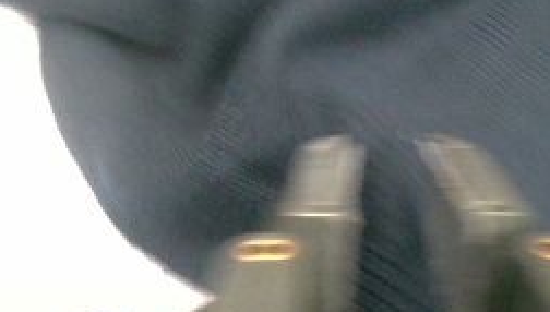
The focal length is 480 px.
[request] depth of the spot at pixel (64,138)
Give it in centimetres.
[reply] Approx. 17.3 cm.
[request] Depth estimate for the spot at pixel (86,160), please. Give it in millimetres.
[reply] Approx. 165 mm.
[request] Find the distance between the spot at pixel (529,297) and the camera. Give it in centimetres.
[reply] Approx. 6.2 cm.
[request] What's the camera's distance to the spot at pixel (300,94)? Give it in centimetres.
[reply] Approx. 12.8 cm.
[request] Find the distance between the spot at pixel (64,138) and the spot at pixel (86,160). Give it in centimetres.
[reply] Approx. 1.5 cm.
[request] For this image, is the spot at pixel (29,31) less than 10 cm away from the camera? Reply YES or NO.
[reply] NO.
